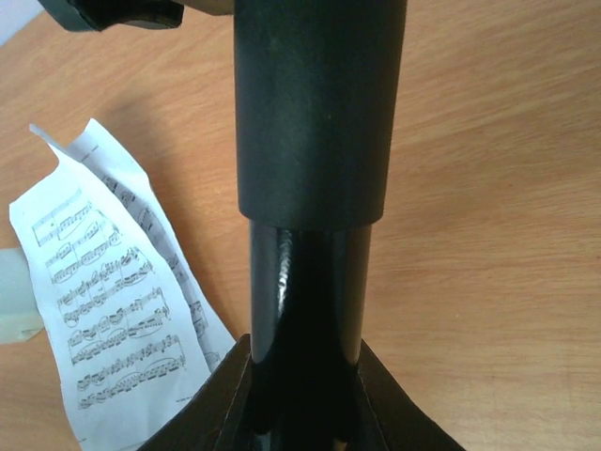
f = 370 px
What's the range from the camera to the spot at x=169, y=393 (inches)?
12.7 inches
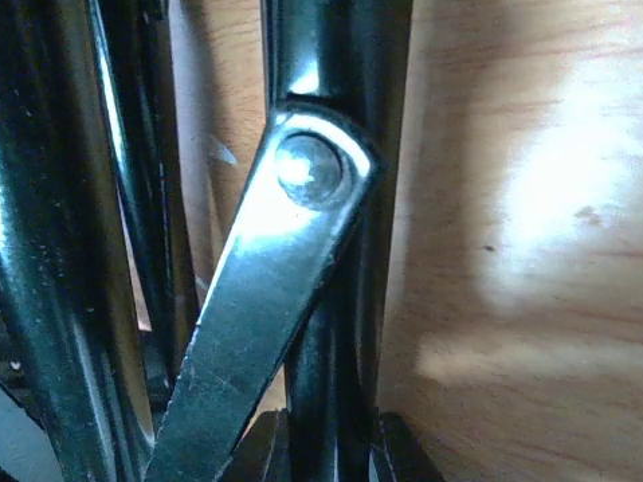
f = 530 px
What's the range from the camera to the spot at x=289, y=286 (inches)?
2.4 inches
